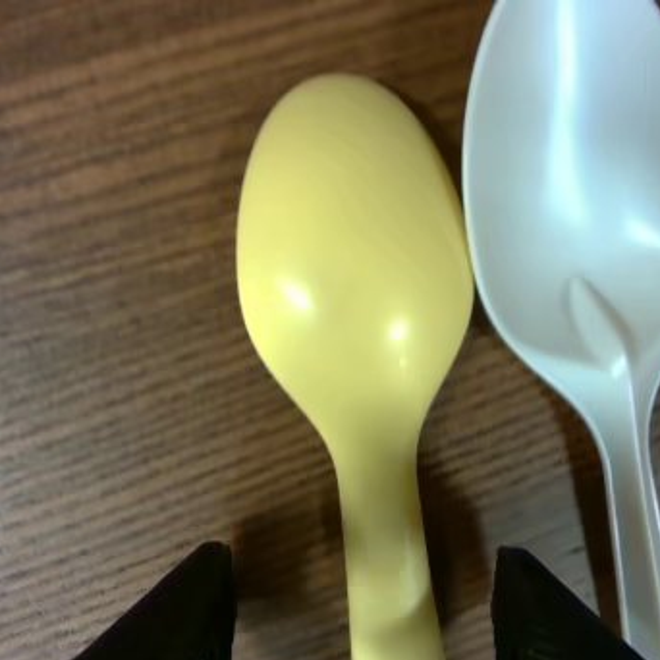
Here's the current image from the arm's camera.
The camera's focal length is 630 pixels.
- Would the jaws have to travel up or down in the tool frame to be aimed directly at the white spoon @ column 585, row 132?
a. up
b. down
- a
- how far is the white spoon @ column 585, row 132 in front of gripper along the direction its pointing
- 26 millimeters.
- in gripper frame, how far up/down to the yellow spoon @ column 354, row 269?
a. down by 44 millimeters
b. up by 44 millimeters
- b
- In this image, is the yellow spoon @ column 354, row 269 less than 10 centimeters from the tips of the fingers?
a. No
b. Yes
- b
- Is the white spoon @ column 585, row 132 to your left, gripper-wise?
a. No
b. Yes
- a
